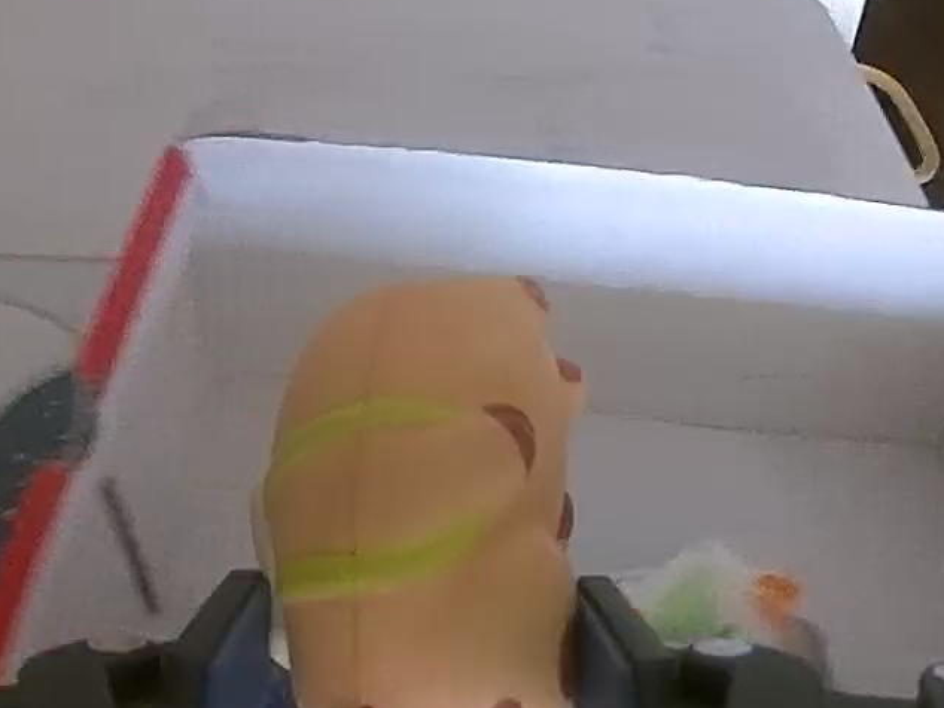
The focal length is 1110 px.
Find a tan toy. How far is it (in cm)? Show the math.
Pixel: (413, 515)
Endpoints: (260, 536), (564, 552)
Apparent size = √((564 - 260)² + (552 - 536)²) = 304 px
Physical size ≈ 3.8 cm
Distance from the camera = focal length · physical size / apparent size = 1110 · 3.8 / 304 = 13.9 cm
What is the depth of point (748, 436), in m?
0.395
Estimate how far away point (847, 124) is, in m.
0.533
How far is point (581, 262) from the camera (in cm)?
35.0
